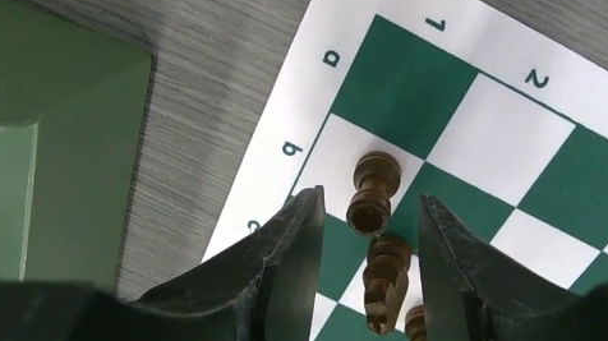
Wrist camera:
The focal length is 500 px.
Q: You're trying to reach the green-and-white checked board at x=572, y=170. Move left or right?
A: right
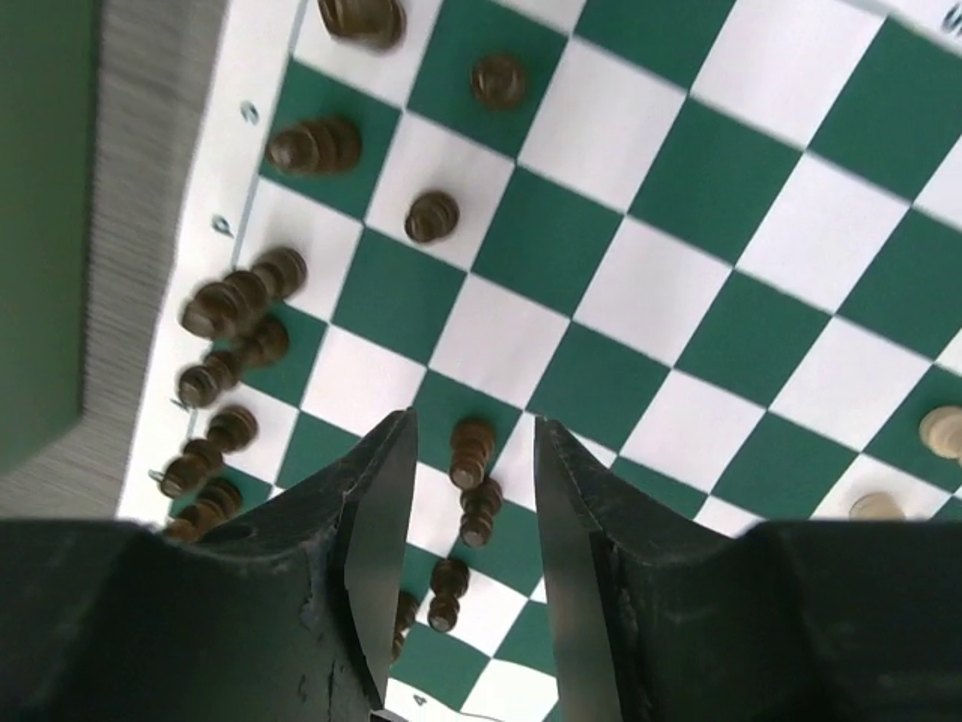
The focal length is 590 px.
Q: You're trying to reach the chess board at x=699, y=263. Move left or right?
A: right
